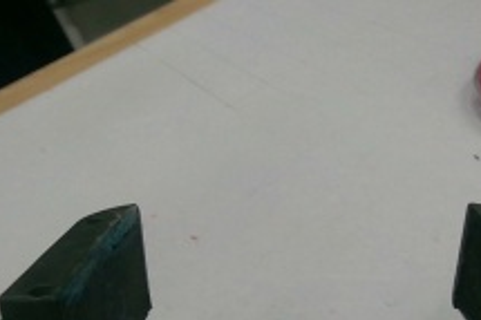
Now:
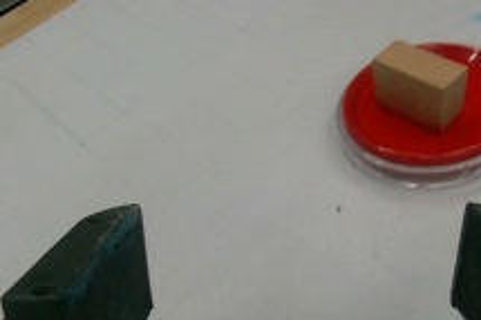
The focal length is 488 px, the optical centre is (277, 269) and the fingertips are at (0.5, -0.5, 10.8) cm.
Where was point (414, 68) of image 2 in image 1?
out of view
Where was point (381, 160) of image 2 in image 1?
out of view
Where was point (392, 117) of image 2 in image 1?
out of view
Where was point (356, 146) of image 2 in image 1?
out of view
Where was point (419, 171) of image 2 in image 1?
out of view
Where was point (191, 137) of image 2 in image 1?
[330, 101]
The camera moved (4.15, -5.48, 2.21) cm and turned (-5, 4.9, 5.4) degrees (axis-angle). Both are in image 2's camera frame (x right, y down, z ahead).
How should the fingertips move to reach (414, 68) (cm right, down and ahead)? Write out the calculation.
Match in image 1: out of view, so can't triangulate
Estimated depth ≈ 18.8 cm
Right of the camera = (x − centre x) × depth / focal length = (414 − 277) × 18.8 / 488 = 5.3 cm
Down from the camera = (y − centre y) × depth / focal length = (68 − 269) × 18.8 / 488 = -7.7 cm
Offset = (right, down, depth) − fingertips = (5.3, -7.7, 18.8) − (0.5, -0.5, 10.8) = (4.8, -7.2, 8.0) cm
Between the fingers? no
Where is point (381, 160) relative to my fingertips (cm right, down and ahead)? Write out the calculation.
Match in image 1: out of view, so can't triangulate
Estimated depth ≈ 20.2 cm
Right of the camera = (x − centre x) × depth / focal length = (381 − 277) × 20.2 / 488 = 4.3 cm
Down from the camera = (y − centre y) × depth / focal length = (160 − 269) × 20.2 / 488 = -4.5 cm
Offset = (right, down, depth) − fingertips = (4.3, -4.5, 20.2) − (0.5, -0.5, 10.8) = (3.8, -4.0, 9.4) cm
Between the fingers? no
